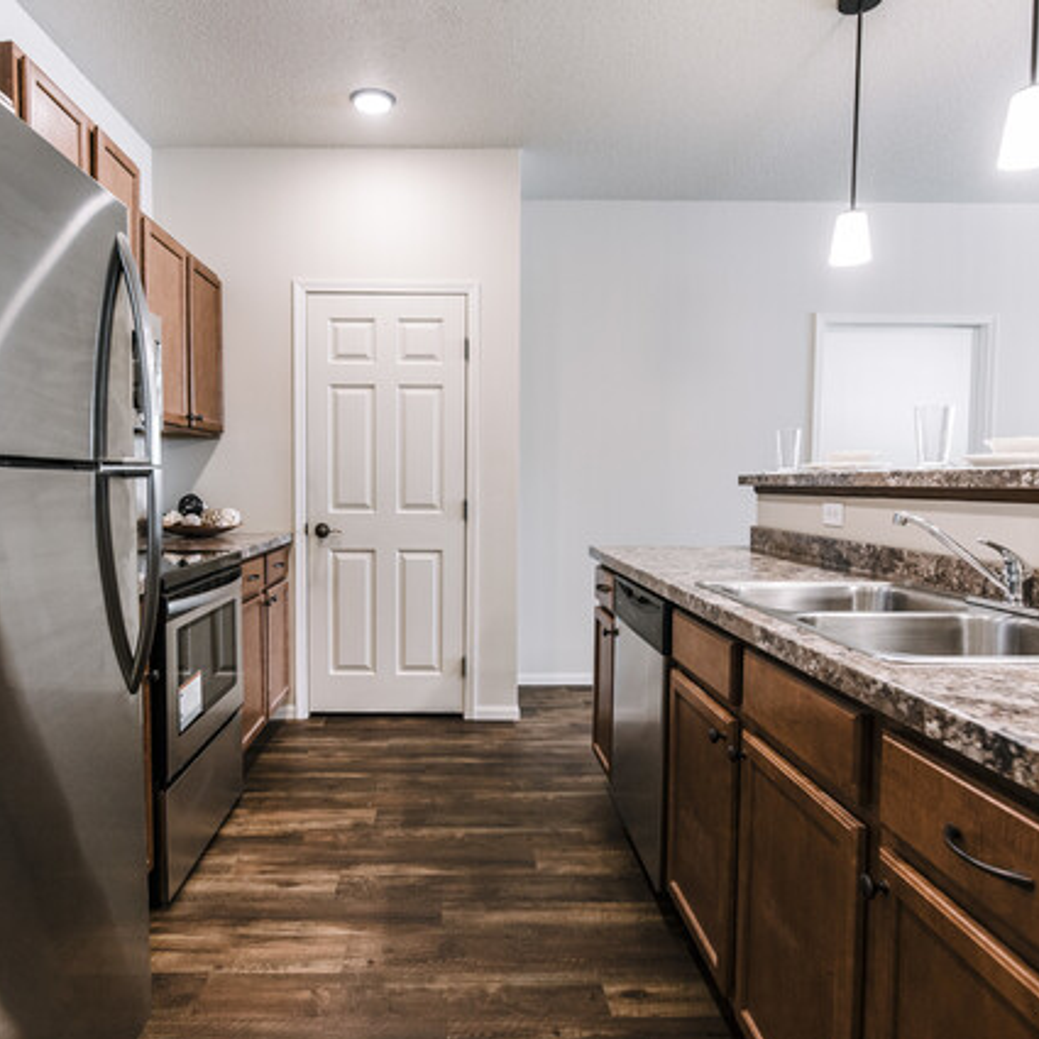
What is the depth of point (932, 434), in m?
1.977
